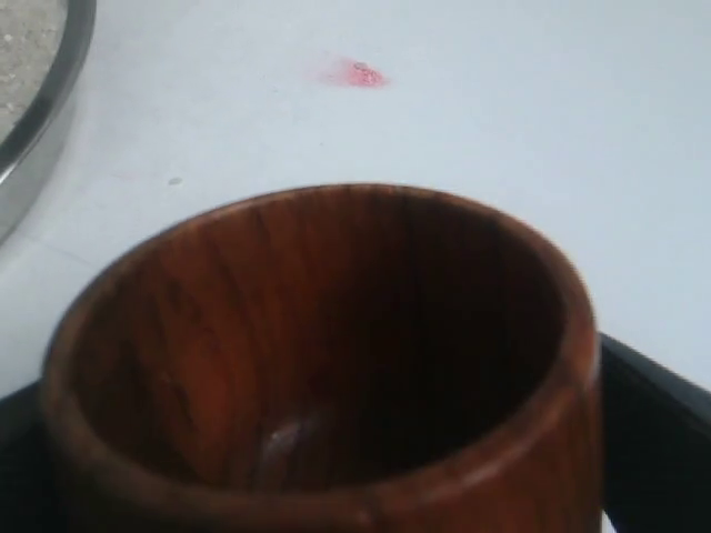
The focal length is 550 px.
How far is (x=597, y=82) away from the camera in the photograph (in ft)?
0.68

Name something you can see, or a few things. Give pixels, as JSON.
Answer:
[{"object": "wooden cup", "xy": [322, 332]}]

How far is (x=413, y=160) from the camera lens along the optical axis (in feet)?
0.62

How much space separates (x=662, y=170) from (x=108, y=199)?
18.5cm

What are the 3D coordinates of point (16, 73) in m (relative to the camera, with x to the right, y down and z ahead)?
(-0.106, -0.053, 0.172)

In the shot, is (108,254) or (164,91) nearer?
(108,254)

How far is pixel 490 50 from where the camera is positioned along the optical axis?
217 mm

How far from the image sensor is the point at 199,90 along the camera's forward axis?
207 millimetres

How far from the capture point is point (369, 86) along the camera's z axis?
8.19 inches

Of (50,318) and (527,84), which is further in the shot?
(527,84)

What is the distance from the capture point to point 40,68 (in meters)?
0.17

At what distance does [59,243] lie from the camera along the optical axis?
0.17 metres

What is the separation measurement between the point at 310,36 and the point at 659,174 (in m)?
0.14

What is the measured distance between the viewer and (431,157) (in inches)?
7.47

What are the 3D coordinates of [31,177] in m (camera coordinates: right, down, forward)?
(-0.090, -0.019, 0.154)

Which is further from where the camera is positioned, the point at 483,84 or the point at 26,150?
the point at 483,84

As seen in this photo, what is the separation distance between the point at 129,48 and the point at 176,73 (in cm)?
2.5
